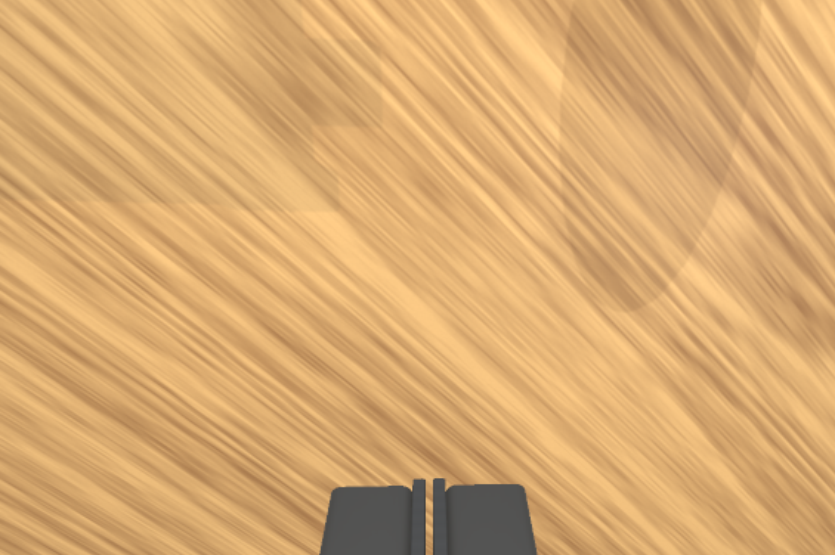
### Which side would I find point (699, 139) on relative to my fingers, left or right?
Right.

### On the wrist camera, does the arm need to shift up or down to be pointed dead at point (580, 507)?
Down.

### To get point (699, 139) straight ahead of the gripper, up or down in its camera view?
Up.

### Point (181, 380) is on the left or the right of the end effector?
Left.

